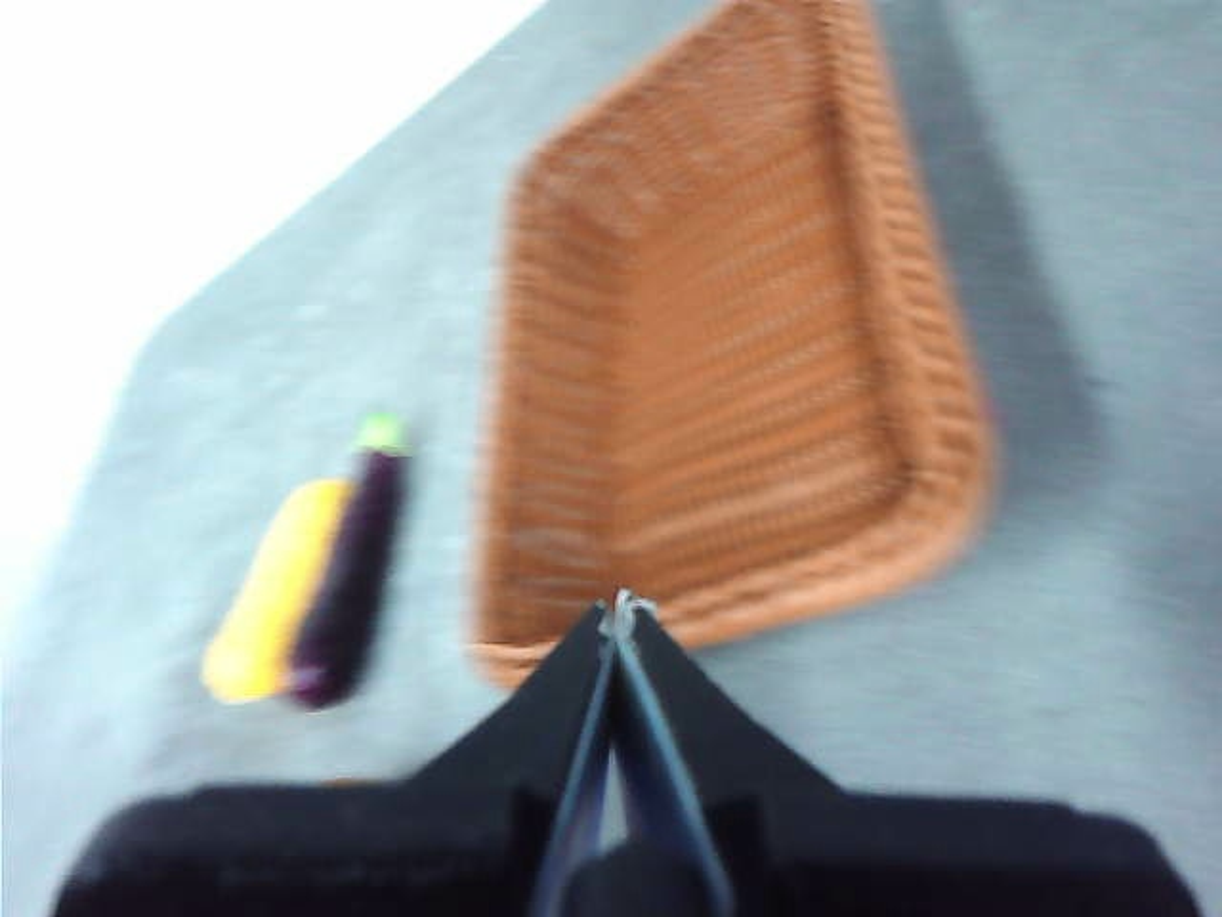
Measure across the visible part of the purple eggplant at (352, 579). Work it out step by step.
True span: about 17.2 cm
Edge pixels: (312, 708), (400, 427)
Apparent span = sqrt((400 - 312)^2 + (708 - 427)^2) = 294 px
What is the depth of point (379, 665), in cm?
43.8
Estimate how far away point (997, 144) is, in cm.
33.7
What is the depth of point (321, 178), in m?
0.819
